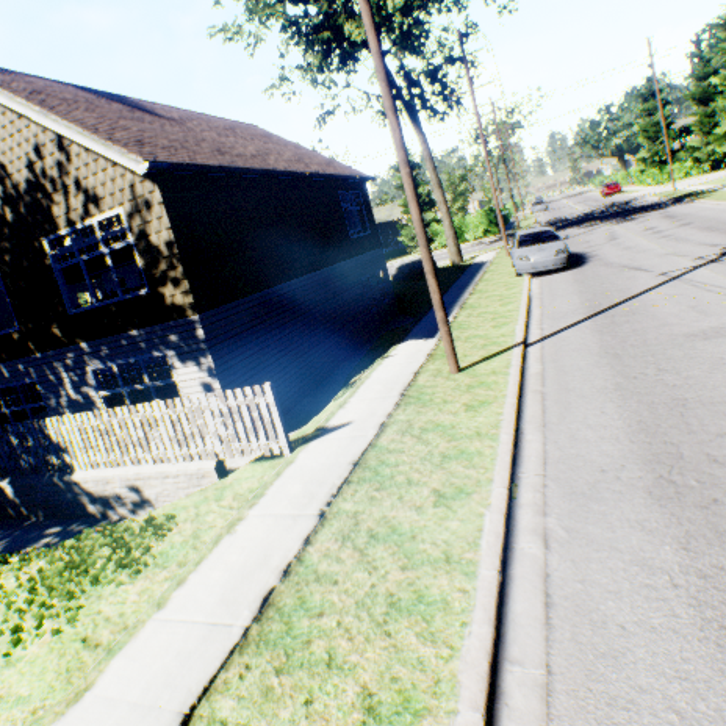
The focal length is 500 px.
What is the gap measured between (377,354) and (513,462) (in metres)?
8.02

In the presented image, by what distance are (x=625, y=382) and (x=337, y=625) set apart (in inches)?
233

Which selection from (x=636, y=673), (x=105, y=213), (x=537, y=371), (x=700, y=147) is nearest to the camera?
(x=636, y=673)

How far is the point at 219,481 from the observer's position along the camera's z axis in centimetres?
846

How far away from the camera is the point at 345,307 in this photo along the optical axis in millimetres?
19235

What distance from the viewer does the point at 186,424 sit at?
9.01 m

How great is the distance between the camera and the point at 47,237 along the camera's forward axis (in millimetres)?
11875

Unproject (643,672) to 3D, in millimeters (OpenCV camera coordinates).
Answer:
(1796, 1978, 3637)

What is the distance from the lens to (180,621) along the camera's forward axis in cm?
495

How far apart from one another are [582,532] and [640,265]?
46.4 feet

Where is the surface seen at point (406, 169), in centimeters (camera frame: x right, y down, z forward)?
(78, -367, 925)

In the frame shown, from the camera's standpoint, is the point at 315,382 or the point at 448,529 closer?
the point at 448,529

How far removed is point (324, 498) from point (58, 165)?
1046 cm

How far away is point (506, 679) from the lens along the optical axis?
3790 millimetres

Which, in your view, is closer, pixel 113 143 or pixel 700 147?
pixel 113 143

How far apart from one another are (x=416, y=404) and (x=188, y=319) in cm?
573

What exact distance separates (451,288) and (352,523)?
672 inches

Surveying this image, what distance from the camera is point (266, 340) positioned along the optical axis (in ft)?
45.0

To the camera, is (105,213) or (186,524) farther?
(105,213)

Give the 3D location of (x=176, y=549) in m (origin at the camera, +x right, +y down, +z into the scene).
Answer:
(-2.42, 2.37, 6.46)

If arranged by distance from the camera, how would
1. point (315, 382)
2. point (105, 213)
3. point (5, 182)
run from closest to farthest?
point (105, 213)
point (5, 182)
point (315, 382)

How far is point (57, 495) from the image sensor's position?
35.2ft

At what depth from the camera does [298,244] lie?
53.6 ft
